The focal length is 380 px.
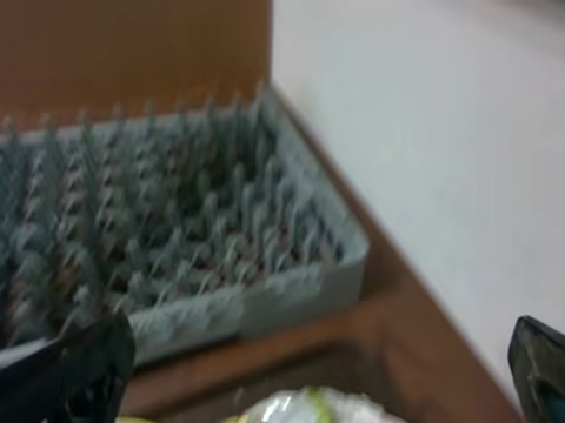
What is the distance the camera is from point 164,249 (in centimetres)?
56.1

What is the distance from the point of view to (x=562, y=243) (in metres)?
0.337

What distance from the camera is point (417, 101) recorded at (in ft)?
1.603

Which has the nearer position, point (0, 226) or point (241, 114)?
point (0, 226)

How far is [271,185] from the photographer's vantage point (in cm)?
66.8

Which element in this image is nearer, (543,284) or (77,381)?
(77,381)

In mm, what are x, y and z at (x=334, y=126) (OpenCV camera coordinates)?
(100, -162, 718)

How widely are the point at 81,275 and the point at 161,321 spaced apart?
17.9 cm

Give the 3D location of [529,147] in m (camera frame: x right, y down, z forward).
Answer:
(0.239, -0.062, 0.349)

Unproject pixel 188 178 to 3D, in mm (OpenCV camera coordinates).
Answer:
(-161, -58, 681)

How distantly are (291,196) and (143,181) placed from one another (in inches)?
9.69

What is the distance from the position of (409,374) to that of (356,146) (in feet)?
1.238

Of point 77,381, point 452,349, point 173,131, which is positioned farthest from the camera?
point 173,131

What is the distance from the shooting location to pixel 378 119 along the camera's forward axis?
57.8 centimetres

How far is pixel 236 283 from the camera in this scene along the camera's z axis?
0.534 metres

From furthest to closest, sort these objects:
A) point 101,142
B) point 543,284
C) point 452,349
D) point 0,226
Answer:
point 101,142 > point 0,226 > point 452,349 > point 543,284

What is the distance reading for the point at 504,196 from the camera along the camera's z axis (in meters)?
0.388

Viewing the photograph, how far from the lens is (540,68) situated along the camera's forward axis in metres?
0.323

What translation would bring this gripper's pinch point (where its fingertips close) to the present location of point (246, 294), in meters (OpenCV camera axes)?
(-0.046, 0.056, 0.326)

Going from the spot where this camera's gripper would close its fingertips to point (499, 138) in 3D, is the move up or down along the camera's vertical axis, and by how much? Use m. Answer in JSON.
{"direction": "up", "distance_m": 0.111}

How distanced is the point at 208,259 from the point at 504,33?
1.486 feet

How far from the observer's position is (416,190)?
20.84 inches

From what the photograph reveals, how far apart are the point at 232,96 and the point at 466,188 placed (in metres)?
0.653

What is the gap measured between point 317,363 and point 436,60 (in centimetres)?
39.5

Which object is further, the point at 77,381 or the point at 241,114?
the point at 241,114

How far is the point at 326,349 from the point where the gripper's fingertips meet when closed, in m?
0.407

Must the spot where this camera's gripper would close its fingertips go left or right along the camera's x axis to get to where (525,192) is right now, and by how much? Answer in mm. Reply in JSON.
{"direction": "right", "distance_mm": 236}
